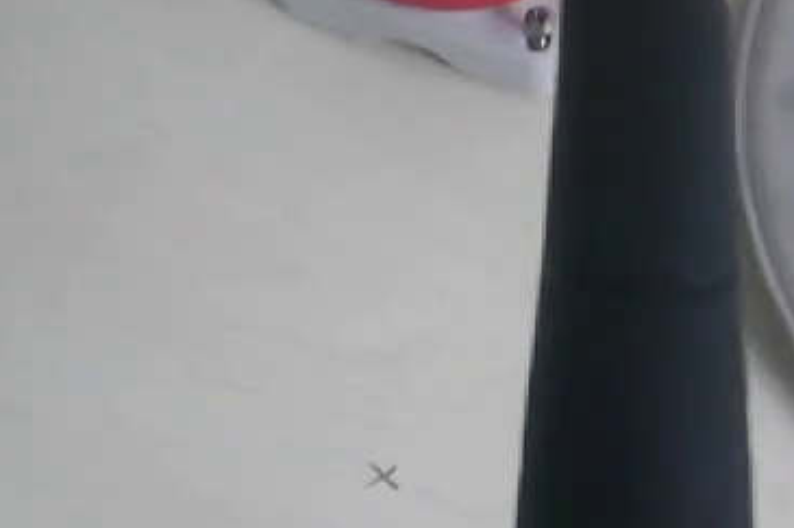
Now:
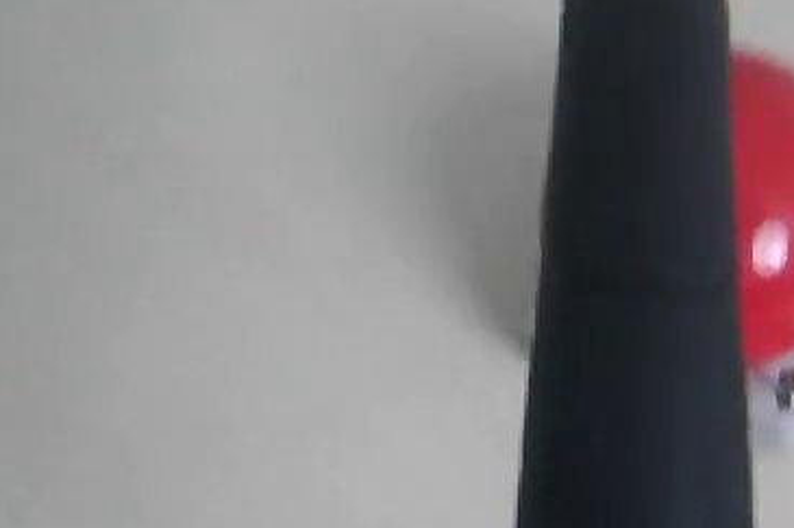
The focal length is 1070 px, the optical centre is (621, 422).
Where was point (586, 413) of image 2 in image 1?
moved
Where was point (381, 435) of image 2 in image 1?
[121, 63]
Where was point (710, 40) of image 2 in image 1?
moved
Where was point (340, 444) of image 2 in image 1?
[76, 72]
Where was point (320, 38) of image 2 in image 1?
out of view
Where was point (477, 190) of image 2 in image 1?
out of view
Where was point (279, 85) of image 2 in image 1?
out of view
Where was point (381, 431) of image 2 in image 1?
[120, 58]
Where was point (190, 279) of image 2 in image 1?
out of view
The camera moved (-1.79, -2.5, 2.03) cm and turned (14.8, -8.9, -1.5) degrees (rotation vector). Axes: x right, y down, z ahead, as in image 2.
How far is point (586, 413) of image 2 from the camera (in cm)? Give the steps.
Same point in image 1: it moved, so can't triangulate
Depth by eye ~ 9.1 cm
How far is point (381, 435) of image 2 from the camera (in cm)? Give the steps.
Same point in image 1: (121, 63)
Lens distortion: small
With the camera's turn undone = (121, 63) rotated by (-14.8, 8.9, 1.5) degrees = (336, 354)
Parallax in y = 354 - 435 = -81 px
Pixels from centre = 354 - 422 = -68 px
Depth = (focal length * move down - pixels from centre * move ahead) / parallax = (1070 * (-2.5) - (-68) * 2.03) / (-81) = (-2675 - (-138.04)) / (-81) = -2536.96 / (-81) = 31.3 cm
